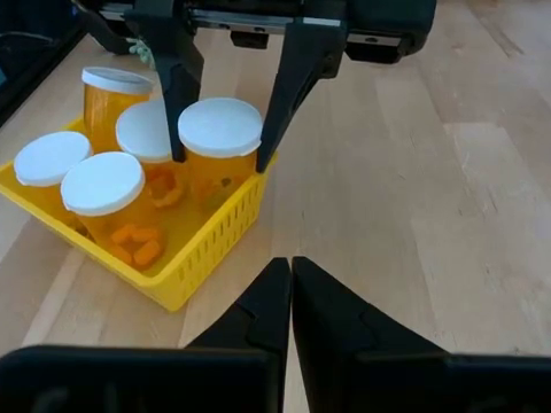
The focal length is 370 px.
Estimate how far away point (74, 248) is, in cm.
26.0
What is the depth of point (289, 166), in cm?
29.8
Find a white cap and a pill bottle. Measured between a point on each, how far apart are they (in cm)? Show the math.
White cap: pixel (219, 124), depth ≈ 19.7 cm
Pill bottle: pixel (105, 191), depth ≈ 19.6 cm
Gap across the image ≈ 7.0 cm
Depth gap = 19.7 - 19.6 = 0.1 cm
Total distance = √(gap across the image² + depth gap²) = √(7.0² + 0.1²) = 7.0 cm
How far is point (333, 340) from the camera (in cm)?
6.4
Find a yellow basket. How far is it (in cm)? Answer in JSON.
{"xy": [168, 287], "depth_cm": 18.2}
